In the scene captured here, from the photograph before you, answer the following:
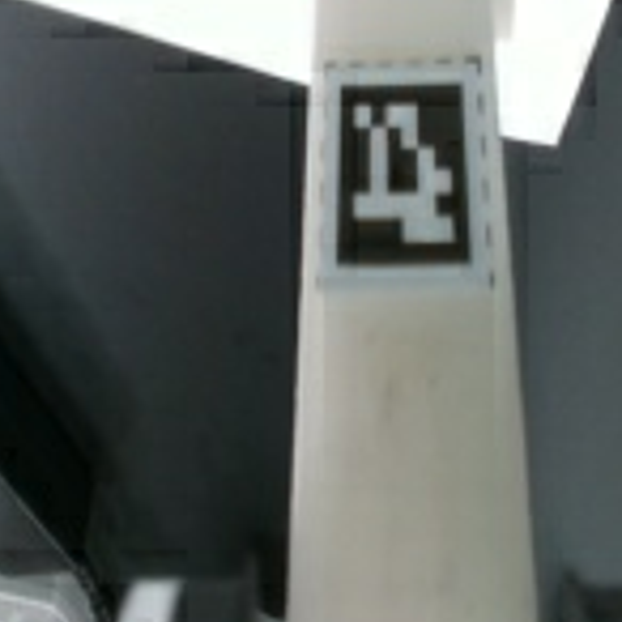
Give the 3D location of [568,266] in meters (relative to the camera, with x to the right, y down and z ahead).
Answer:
(0.102, -0.010, 0.260)

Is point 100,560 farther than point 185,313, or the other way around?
point 100,560

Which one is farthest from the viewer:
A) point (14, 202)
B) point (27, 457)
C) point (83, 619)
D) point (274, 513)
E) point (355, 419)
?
point (83, 619)

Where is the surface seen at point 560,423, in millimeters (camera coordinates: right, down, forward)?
(120, 31, 317)

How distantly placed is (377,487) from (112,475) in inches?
13.14

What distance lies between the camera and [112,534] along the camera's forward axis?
0.438m

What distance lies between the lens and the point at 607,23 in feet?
0.666

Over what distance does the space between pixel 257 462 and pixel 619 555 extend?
0.684ft

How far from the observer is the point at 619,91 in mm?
215

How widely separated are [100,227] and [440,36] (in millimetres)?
205

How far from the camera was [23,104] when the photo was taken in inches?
10.04

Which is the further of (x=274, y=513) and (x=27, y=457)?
(x=274, y=513)

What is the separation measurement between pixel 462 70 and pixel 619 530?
0.306 metres

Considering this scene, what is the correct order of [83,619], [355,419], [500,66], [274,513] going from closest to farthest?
1. [355,419]
2. [500,66]
3. [274,513]
4. [83,619]

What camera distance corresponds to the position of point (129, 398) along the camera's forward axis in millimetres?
352

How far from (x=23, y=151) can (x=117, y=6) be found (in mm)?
104

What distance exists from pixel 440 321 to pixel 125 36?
16.8cm

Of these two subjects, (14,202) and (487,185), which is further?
(14,202)

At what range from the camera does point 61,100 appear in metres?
0.251

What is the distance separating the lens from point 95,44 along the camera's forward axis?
0.235 m

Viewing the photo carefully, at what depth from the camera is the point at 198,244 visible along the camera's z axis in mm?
282

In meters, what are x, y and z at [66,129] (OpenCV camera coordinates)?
(-0.091, -0.038, 0.259)

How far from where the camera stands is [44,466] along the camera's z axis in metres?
0.360
